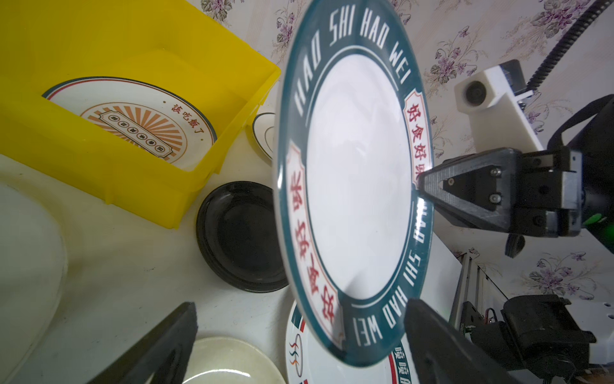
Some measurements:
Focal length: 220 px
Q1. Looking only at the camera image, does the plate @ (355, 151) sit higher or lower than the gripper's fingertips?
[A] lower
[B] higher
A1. [B]

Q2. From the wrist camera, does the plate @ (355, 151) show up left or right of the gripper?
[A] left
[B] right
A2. [B]

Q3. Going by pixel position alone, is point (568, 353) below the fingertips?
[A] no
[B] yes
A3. [B]

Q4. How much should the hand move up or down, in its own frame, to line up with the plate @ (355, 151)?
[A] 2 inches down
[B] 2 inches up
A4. [B]

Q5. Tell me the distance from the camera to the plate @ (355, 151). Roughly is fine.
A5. 5 inches

